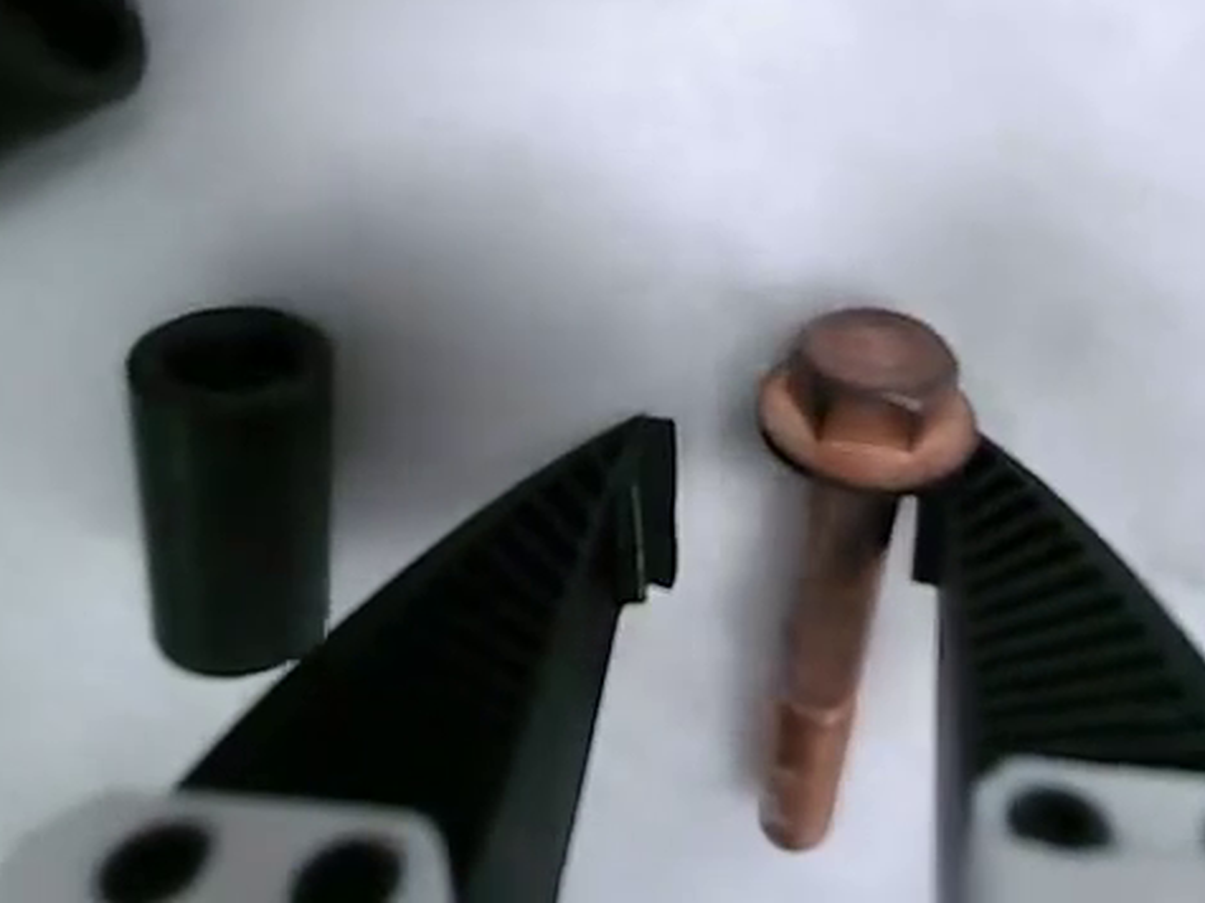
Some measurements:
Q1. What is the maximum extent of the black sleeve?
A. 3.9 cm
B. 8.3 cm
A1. A

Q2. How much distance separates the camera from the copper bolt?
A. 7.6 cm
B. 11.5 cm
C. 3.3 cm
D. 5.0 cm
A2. B

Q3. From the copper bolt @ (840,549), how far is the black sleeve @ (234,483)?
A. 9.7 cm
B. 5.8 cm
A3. B

